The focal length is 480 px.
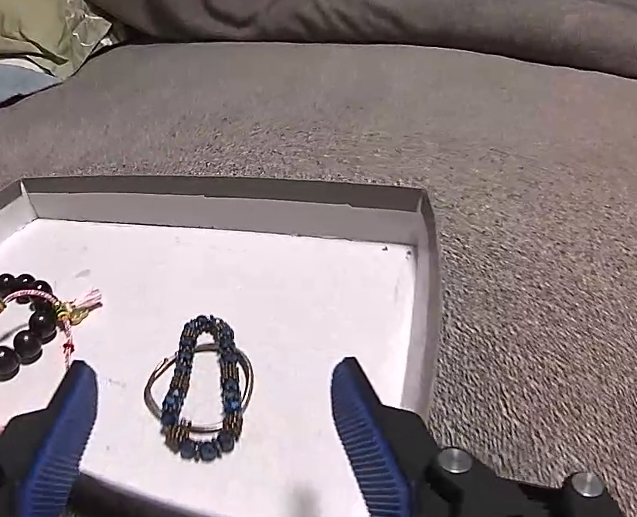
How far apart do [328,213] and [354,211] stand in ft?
0.049

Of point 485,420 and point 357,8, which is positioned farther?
point 357,8

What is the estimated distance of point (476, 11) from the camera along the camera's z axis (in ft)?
2.277

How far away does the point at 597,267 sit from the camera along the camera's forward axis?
0.243 m

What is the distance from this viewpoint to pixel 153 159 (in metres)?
0.385

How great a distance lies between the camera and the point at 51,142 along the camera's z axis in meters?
0.457

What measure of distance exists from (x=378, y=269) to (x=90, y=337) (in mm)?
151

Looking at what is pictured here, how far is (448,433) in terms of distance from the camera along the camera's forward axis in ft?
0.552

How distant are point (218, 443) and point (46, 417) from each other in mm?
89

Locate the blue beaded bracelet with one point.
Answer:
(201, 396)

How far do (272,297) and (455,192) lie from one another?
163 millimetres

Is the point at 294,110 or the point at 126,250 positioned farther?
the point at 294,110

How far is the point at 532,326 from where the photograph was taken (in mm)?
210

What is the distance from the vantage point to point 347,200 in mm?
262

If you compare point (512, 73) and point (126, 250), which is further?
point (512, 73)

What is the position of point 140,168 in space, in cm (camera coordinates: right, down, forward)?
(-14.7, -7.6, 37.4)

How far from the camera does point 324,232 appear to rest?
274mm

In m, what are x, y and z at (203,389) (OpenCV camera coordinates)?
(-0.046, 0.054, 0.188)
